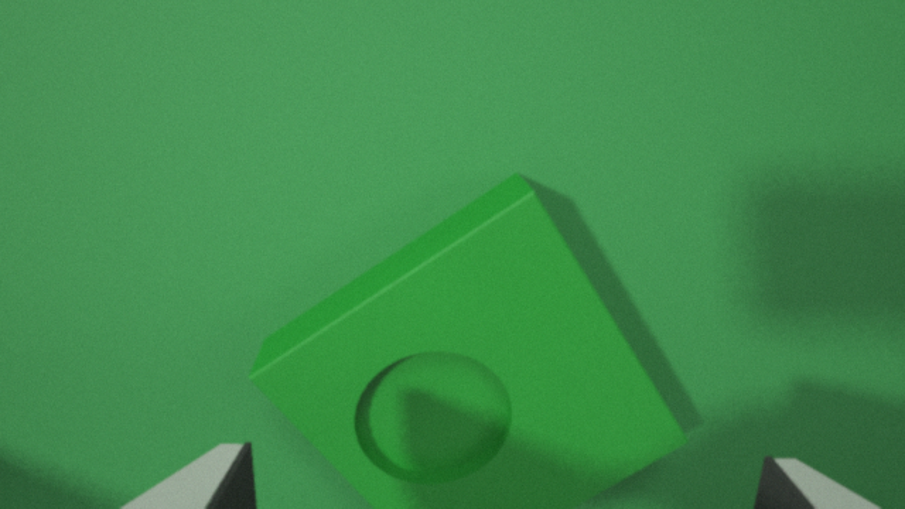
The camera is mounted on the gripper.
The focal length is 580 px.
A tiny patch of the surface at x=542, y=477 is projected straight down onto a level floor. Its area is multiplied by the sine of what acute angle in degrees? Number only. 90
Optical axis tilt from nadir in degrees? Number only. 21
